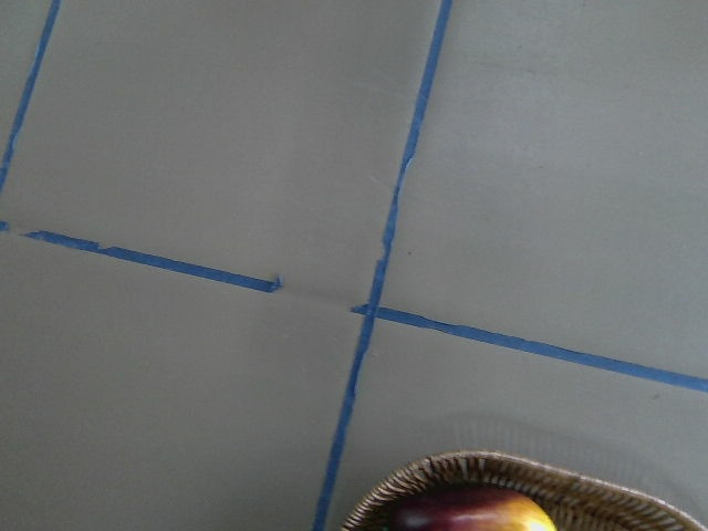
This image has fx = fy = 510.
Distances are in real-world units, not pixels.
Please determine how far apart pixel x=218, y=231 and pixel x=487, y=458 are. Tell me briefly. Answer: Estimated: 304 mm.
Please determine how far apart pixel x=145, y=360 and pixel x=606, y=155 are. Tell me briefly. Answer: Estimated: 454 mm.
Please determine how far apart pixel x=311, y=96 and pixel x=210, y=429 are. Tell me briefly. Answer: Estimated: 321 mm.
Camera distance of pixel x=311, y=96? Tell me briefly. Answer: Close to 489 mm.
For pixel x=606, y=155 and pixel x=487, y=458, whose distance to the camera is larger? Answer in a sentence. Answer: Pixel x=606, y=155 is deeper.
What's the camera's distance to pixel x=210, y=429? Answer in a sentence. Answer: It's roughly 455 mm from the lens.
How far away from the viewer does pixel x=668, y=320 sit? Answer in a sentence. Answer: Pixel x=668, y=320 sits about 425 mm away.
Camera distance of pixel x=218, y=231? Tell me briefly. Answer: 481 mm from the camera.
